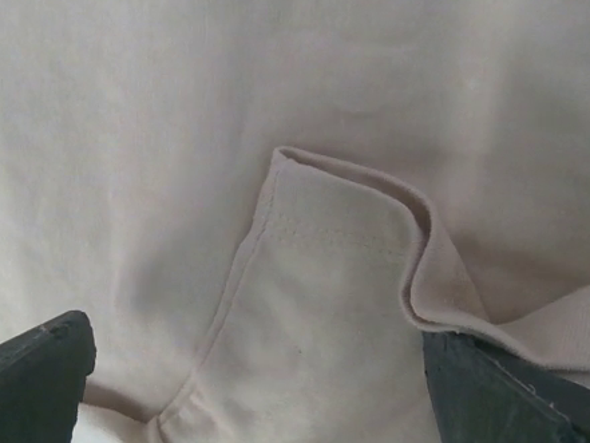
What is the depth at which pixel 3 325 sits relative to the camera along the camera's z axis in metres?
0.176

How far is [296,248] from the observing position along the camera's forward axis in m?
0.145

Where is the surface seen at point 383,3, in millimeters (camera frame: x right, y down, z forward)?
(19, -46, 126)

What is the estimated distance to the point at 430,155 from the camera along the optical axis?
13.4 centimetres

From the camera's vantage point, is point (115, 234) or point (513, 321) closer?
point (513, 321)

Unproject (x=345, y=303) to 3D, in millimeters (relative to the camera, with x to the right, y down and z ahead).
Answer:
(13, 21, 148)

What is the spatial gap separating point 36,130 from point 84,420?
0.092m

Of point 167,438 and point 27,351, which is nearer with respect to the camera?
point 27,351

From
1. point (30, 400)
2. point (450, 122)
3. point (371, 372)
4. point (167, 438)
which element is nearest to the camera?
point (30, 400)

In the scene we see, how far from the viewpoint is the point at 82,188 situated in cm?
15.5

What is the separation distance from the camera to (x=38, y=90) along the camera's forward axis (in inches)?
5.78

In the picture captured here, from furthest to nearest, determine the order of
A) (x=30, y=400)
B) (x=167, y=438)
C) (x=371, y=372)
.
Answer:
(x=167, y=438) → (x=371, y=372) → (x=30, y=400)

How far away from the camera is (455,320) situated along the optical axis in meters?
0.127

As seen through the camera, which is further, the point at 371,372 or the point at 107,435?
the point at 107,435

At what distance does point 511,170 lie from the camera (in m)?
0.132

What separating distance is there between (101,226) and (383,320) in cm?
8.1

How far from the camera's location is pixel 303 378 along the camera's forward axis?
158 mm

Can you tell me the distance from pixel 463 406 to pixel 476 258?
0.036 metres

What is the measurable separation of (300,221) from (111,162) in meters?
0.052

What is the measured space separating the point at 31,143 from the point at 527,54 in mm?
123

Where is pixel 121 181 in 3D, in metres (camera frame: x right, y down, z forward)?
(-0.046, -0.010, 0.152)

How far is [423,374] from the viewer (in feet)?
0.493

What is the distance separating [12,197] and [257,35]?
8.3cm
